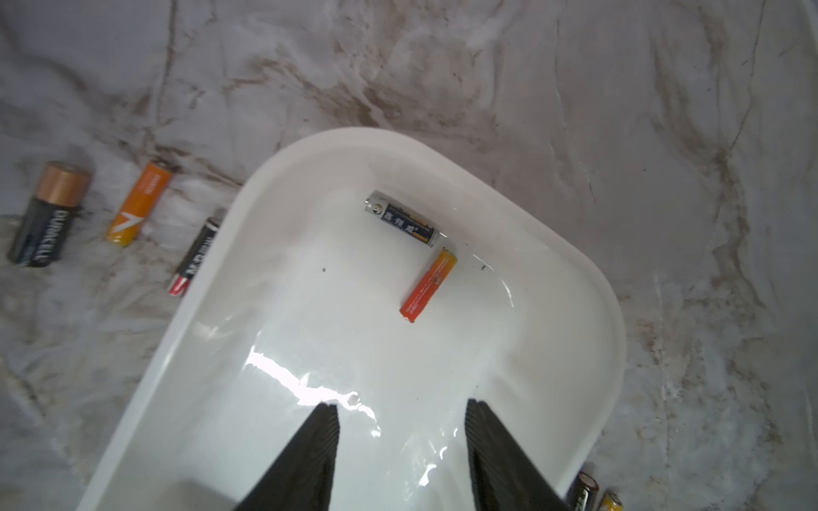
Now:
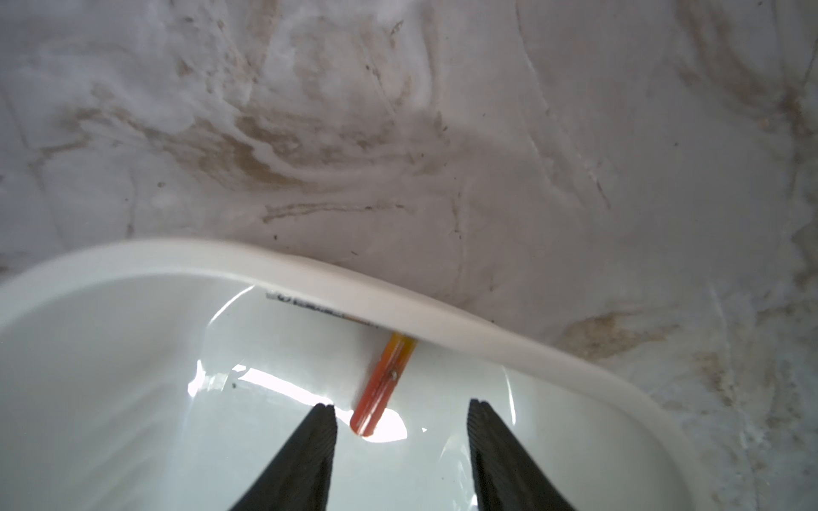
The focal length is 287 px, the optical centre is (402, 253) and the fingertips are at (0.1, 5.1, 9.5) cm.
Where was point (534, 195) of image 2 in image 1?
[547, 183]
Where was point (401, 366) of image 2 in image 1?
[443, 275]
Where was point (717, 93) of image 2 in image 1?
[675, 141]
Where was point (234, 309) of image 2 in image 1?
[340, 217]
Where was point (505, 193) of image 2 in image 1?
[528, 177]
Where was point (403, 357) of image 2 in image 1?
[446, 269]
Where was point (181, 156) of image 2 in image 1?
[323, 105]
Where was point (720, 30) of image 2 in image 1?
[681, 101]
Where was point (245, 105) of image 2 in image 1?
[371, 81]
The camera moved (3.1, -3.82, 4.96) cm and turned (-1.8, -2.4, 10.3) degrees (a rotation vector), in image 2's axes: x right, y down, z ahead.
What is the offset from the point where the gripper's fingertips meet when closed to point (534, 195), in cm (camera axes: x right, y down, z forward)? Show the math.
Same point in image 1: (547, 183)
Lens distortion: small
Without the rotation = (547, 183) rotated by (1.8, 2.4, -10.3) degrees = (548, 145)
Shift in y = 145 - 195 = -50 px
Pixels from centre = 145 - 253 = -108 px
Depth = (focal length * move down - pixels from centre * move ahead) / shift = (287 * (-3.82) - (-108) * 4.96) / (-50) = (-1096.34 - (-535.68)) / (-50) = -560.66 / (-50) = 11.2 cm
Right of the camera = (x - centre x) * depth / focal length = (534 - 402) * 11.2 / 287 = 5.2 cm
Down from the camera = (y - centre y) * depth / focal length = (195 - 253) * 11.2 / 287 = -2.3 cm
Offset = (right, down, depth) - fingertips = (5.2, -2.3, 11.2) - (0.1, 5.1, 9.5) = (5.1, -7.4, 1.7) cm
Is that point where the fingertips would close? no
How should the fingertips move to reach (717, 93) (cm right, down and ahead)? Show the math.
Same point in image 1: (675, 141)
Lens distortion: small
Without the rotation = (675, 141) rotated by (1.8, 2.4, -10.3) degrees = (676, 74)
Shift in x = 676 - 717 = -41 px
Pixels from centre = 676 - 402 = 274 px
Depth = (focal length * move right - pixels from centre * move ahead) / shift = (287 * 3.1 - 274 * 4.96) / (-41) = (889.7 - 1359.04) / (-41) = -469.34 / (-41) = 11.4 cm
Right of the camera: about 12.6 cm
Down from the camera: about -5.9 cm
Offset = (right, down, depth) - fingertips = (12.6, -5.9, 11.4) - (0.1, 5.1, 9.5) = (12.5, -11.0, 1.9) cm
Is that point where the fingertips would close? no
